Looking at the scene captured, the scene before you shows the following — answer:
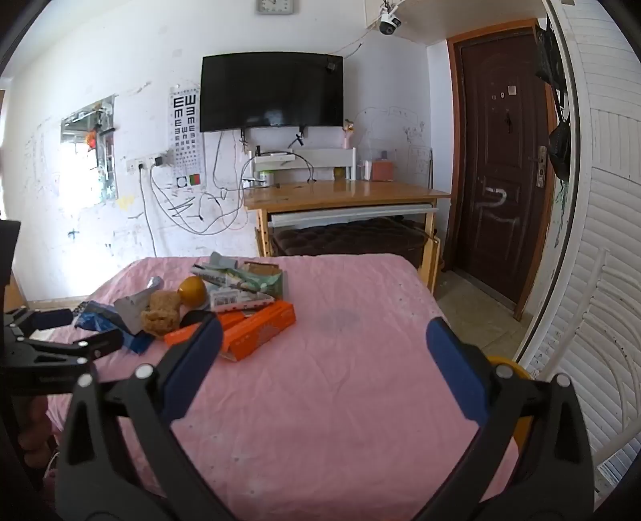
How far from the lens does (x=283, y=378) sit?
0.652 feet

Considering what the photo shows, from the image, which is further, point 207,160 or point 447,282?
point 447,282

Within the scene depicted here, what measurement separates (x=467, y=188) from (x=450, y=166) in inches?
9.03

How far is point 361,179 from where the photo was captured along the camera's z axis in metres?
1.74

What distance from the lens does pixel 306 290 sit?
34.5 cm

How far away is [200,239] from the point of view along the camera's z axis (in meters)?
1.56

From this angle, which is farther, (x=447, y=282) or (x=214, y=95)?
(x=447, y=282)

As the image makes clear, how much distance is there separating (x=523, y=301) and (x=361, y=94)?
1837 mm

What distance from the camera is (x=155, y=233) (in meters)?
1.44

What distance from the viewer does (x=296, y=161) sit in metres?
1.54

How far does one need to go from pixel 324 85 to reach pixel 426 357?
5.588 ft

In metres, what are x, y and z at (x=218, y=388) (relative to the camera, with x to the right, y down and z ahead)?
(-0.095, 0.121, 0.182)

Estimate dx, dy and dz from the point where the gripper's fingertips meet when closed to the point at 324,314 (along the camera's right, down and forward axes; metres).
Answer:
(-0.002, 0.038, 0.164)

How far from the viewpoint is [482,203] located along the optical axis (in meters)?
1.55

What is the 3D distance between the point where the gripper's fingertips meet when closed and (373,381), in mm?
109

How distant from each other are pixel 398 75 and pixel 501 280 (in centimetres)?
176.9

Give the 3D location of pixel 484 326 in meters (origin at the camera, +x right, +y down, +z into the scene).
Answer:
(0.994, 0.460, 1.262)

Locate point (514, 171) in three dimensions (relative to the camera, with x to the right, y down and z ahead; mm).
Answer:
(1257, -537, 1215)

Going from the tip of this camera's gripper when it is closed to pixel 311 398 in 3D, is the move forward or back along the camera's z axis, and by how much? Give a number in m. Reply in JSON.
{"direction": "forward", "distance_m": 0.050}

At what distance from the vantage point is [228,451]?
12.5 cm

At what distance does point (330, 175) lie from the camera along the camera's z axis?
171.0 cm

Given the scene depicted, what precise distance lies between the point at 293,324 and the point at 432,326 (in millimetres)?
200

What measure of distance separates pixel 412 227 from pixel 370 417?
1485mm

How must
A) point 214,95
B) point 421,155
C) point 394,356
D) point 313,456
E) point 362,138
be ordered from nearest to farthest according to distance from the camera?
1. point 313,456
2. point 394,356
3. point 214,95
4. point 362,138
5. point 421,155

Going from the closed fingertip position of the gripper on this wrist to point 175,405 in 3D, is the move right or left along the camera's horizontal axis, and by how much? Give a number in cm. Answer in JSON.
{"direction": "left", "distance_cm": 4.9}

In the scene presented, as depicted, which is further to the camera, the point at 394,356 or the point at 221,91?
the point at 221,91

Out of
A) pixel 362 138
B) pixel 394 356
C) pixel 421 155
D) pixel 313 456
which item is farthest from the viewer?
pixel 421 155
